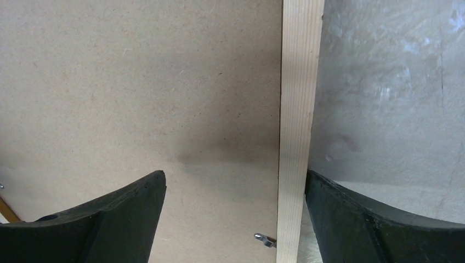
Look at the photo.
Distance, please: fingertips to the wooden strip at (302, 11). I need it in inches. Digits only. 4
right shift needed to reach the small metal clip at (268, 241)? yes
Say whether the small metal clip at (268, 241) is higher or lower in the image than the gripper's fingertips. lower
